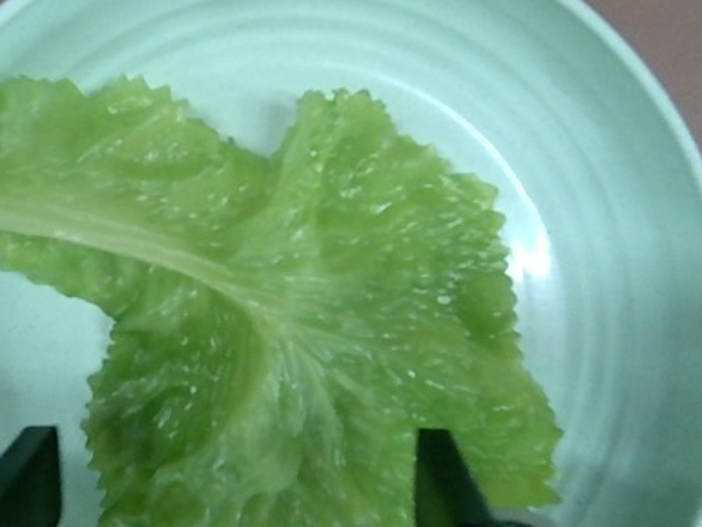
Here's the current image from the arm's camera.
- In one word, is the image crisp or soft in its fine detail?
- Soft
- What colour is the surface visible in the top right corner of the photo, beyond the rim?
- The surface in the top right corner is a dull brownish pink.
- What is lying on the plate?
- A green, frilly-edged lettuce leaf is lying on the plate.
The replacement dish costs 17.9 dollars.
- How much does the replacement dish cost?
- The replacement dish costs 17.9 dollars.
- Give me the range from the camera to the spot at pixel [549, 108]. Tell me briefly.
- About 17.2 cm from the camera.
